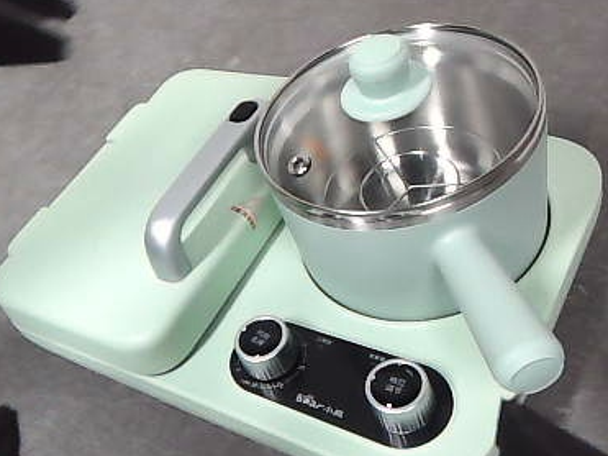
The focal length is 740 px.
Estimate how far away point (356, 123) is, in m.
0.418
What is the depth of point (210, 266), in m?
0.458
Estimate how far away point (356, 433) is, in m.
0.385
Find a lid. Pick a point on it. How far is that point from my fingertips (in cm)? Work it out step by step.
Where the fingertips would meet: at (263, 427), depth ≈ 12.3 cm
Lid: at (402, 125), depth ≈ 41.2 cm
Ahead = object depth - fingertip depth = 41.2 - 12.3 = 28.9 cm
Right of the fingertips ≈ 8.0 cm
Down from the fingertips ≈ -9.9 cm
Distance = √(ahead² + right² + down²) = √(28.9² + 8.0² + (-9.9)²) = 31.6 cm
